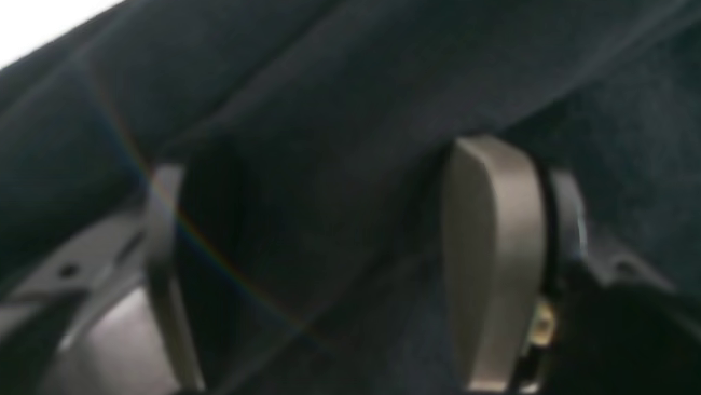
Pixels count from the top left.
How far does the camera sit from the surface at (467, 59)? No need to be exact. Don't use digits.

Eleven centimetres

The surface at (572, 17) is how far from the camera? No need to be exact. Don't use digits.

Eleven centimetres

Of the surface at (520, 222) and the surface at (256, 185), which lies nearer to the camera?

The surface at (520, 222)

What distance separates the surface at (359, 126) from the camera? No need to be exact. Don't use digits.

Eleven centimetres

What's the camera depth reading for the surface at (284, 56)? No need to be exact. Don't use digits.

Eleven centimetres

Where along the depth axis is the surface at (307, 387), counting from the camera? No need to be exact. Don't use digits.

Twelve centimetres

